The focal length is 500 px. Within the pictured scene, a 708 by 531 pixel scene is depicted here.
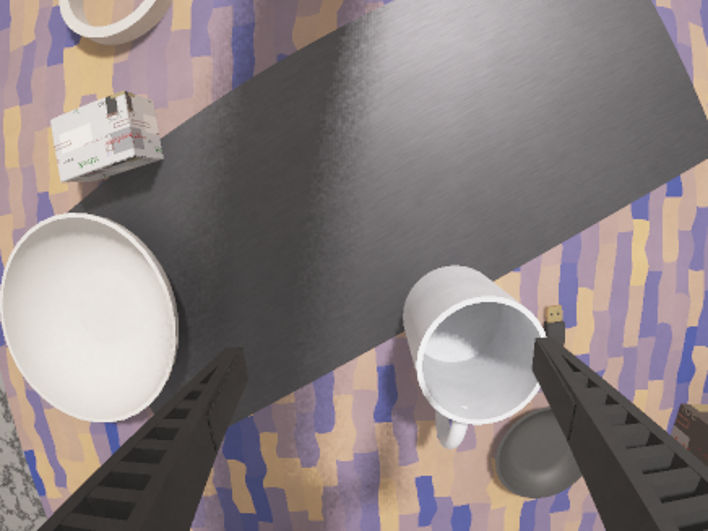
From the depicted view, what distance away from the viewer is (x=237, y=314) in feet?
1.200

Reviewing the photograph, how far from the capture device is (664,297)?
0.357 metres

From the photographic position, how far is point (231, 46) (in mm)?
335

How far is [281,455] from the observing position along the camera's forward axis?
0.385 metres

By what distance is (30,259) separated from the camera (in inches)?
12.99

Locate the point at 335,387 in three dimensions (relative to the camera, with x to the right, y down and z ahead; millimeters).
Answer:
(-15, 92, 374)

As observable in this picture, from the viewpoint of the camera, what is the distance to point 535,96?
33.5 cm

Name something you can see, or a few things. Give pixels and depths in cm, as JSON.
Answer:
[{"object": "bowl", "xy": [90, 317], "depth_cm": 36.5}, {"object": "mug", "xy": [470, 349], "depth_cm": 36.2}, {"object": "plug", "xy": [554, 323], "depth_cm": 35.2}, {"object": "box", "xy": [106, 138], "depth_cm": 29.7}]

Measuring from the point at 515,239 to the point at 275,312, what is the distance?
183 mm

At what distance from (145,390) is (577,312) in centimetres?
33.4

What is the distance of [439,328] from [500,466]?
0.416 ft

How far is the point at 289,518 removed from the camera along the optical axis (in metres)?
0.395

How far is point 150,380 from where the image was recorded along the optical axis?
1.145 ft

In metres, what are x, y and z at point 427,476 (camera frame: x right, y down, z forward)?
(0.060, 0.174, 0.385)
